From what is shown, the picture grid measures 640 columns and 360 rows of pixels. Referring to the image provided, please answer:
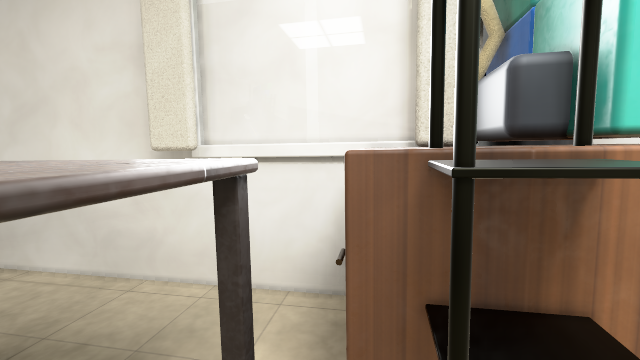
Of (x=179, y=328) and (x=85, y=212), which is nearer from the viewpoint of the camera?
(x=179, y=328)

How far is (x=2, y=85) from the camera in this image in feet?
6.451

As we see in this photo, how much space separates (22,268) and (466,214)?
2816 mm

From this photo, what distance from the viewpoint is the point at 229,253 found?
0.808 metres

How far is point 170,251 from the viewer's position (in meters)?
1.845

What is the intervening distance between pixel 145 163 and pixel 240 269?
1.166ft

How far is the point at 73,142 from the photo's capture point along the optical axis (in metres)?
1.903

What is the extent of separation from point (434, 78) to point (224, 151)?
1259mm

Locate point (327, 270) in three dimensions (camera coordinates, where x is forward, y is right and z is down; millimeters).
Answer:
(1660, 40, 483)

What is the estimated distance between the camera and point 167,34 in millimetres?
1508

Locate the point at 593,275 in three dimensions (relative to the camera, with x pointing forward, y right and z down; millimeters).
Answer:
(621, 546, 191)

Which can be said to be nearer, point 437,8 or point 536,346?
point 536,346

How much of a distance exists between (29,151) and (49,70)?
0.534m

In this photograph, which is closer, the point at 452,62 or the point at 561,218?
the point at 561,218

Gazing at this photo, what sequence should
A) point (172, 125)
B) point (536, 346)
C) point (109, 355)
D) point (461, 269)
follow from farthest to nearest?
1. point (172, 125)
2. point (109, 355)
3. point (536, 346)
4. point (461, 269)

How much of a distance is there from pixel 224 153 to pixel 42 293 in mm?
1302

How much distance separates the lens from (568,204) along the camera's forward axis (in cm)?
61.6

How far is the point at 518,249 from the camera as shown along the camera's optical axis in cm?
64.3

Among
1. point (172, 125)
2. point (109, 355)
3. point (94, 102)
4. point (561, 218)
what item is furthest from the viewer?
point (94, 102)

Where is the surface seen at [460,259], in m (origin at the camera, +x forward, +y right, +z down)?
(0.443, 0.200, 0.113)

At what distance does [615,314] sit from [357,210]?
0.549 m

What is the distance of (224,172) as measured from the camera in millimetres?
674

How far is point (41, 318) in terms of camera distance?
1479mm
